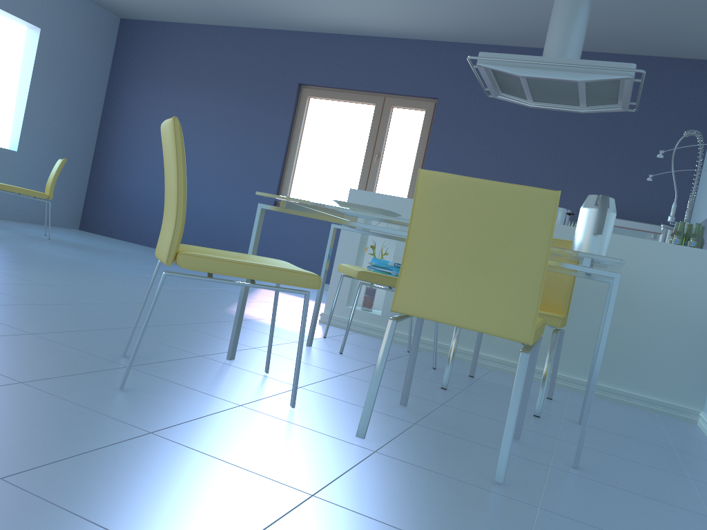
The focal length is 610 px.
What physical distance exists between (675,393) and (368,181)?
3.61m

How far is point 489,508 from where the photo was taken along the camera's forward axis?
127cm

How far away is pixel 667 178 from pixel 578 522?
4330 millimetres

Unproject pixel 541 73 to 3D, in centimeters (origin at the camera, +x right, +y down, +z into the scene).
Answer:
(98, -100, 319)

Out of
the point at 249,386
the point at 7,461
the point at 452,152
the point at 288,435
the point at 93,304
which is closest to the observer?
the point at 7,461

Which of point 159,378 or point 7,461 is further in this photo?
point 159,378

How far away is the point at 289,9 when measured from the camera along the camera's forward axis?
18.6ft

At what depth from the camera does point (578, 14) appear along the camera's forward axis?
10.9 ft

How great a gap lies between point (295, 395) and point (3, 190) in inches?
184

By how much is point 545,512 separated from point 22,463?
40.6 inches

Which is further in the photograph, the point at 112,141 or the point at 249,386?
the point at 112,141

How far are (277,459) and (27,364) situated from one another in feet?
2.51

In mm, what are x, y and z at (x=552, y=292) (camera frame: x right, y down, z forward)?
(854, 117, 2626)

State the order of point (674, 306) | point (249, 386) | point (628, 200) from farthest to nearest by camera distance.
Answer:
point (628, 200), point (674, 306), point (249, 386)

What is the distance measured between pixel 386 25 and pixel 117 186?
11.7 feet

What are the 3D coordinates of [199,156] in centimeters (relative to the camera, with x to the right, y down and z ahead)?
(-166, -116, 659)

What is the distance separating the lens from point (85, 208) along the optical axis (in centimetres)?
714

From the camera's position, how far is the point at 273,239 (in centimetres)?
620

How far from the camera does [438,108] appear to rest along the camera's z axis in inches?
222

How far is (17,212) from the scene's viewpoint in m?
6.38

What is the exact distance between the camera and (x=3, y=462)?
1025mm

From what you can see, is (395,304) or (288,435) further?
(395,304)

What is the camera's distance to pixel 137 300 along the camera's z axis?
298 centimetres
